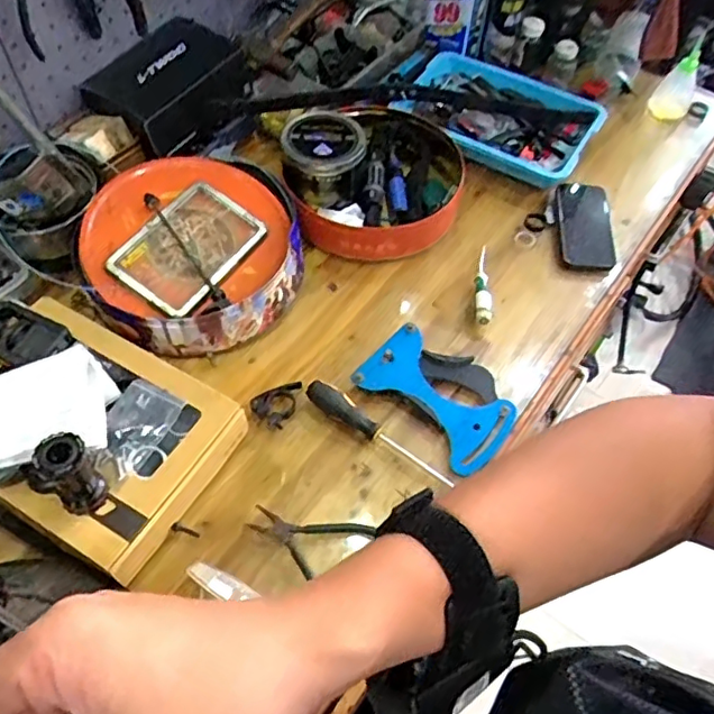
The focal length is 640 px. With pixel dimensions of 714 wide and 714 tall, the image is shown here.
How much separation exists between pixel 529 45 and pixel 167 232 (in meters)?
0.712

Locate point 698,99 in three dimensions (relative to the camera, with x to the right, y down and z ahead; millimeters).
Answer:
(652, -491, 1221)

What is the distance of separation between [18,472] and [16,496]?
0.083ft

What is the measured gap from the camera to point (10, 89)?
85.2 centimetres

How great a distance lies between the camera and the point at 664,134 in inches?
49.24

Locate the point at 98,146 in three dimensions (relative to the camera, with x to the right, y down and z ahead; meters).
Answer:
(-0.359, -0.292, 0.886)

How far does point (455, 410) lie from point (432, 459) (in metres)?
0.079

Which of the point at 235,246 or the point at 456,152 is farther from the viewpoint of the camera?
the point at 456,152

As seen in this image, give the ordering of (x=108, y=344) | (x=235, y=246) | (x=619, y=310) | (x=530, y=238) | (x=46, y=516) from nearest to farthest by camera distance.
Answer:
(x=46, y=516) < (x=108, y=344) < (x=235, y=246) < (x=530, y=238) < (x=619, y=310)

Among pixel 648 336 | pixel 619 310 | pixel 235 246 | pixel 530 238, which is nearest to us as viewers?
pixel 235 246

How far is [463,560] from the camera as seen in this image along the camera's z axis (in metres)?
0.253

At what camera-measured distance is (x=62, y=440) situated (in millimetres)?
611

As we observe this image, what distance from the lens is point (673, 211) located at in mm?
1243

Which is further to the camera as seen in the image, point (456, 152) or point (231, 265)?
point (456, 152)

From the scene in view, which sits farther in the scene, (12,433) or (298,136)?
(298,136)

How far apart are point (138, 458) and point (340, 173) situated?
48.8 centimetres

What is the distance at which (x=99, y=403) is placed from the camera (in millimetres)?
682

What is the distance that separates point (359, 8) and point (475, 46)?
0.735 feet

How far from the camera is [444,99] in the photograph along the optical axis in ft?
3.665

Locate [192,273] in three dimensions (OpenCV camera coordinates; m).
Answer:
(-0.212, -0.108, 0.821)

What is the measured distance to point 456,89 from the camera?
3.720 feet

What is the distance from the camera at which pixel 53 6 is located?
836 mm

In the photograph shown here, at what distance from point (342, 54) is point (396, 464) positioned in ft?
2.562
